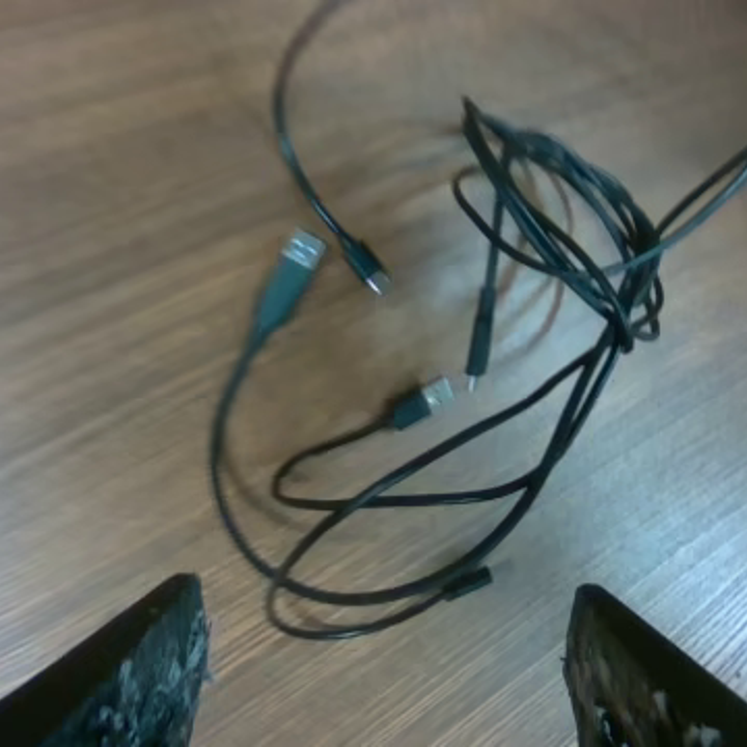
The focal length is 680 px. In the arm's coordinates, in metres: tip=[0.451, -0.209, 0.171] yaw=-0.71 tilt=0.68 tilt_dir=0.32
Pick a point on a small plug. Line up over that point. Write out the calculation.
Small plug: at (424, 401)
Where the gripper would land: (209, 509)
Gap right in the picture ≈ 0.091 m
Gap up in the picture ≈ 0.047 m
Picture right, in the arm's axes = (cos(yaw), sin(yaw)) = (cos(-0.71), sin(-0.71)) = (0.758, -0.652)
Picture up, in the arm's axes = (-sin(yaw), cos(yaw)) = (0.652, 0.758)
Move = gap right × picture right + gap up × picture up = 0.091 × (0.758, -0.652) + 0.047 × (0.652, 0.758) = (0.100, -0.024) m
Target = tip + move = (0.451, -0.209) + (0.100, -0.024) = (0.551, -0.233) m
Length of the move = √(0.100² + (-0.024)²) = 0.103 m
Lined up before the move (within 0.02 m)? 0.103 ≥ 0.02, so no
